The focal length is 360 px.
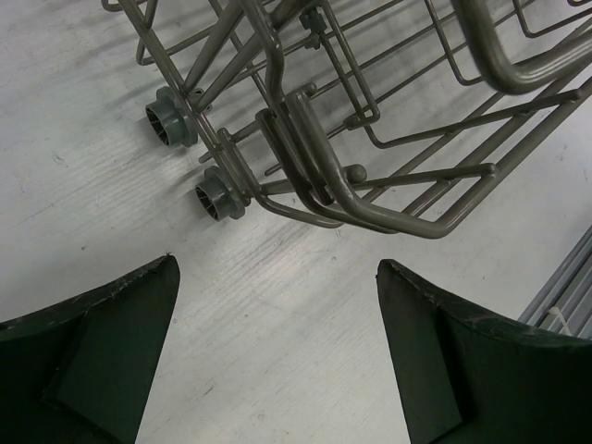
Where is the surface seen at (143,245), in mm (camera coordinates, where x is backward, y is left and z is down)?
(-223, 89, 12)

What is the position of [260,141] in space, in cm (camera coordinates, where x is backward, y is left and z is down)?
(-25.5, 2.0, -5.9)

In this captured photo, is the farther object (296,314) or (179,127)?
(296,314)

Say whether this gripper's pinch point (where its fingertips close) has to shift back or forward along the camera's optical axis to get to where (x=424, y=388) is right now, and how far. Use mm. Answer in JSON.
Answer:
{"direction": "back", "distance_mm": 54}

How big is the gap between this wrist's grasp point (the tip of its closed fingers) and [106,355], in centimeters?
7.2

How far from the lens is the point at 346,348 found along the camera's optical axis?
28.7cm

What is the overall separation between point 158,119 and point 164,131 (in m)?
0.023

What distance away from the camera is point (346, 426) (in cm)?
28.6

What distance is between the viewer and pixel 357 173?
97 millimetres

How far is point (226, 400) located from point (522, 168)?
1.215ft

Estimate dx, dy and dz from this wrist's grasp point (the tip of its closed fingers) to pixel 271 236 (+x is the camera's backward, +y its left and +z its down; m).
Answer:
(-0.110, 0.007, -0.009)

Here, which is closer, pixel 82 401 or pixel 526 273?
pixel 82 401

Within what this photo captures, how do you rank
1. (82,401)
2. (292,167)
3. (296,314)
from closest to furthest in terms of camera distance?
(82,401) < (292,167) < (296,314)

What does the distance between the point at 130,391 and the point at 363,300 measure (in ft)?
0.707

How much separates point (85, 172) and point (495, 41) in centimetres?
21.3

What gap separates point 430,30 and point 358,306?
0.257 m

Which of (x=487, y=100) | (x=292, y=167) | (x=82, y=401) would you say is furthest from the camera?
(x=487, y=100)

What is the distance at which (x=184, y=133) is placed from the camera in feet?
0.673

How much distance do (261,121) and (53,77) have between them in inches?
6.41

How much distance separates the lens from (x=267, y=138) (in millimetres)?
113

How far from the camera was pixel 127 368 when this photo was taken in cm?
10.5

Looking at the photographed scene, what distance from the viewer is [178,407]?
231 mm

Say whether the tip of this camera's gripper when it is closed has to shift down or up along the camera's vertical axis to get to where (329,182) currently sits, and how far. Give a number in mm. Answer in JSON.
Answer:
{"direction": "up", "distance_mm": 28}

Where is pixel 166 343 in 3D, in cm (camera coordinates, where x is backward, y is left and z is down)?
(-22.7, 7.7, 7.4)

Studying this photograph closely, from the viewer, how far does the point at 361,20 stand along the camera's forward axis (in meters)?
0.288

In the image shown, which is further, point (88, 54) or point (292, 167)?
point (88, 54)

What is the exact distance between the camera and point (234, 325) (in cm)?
24.7
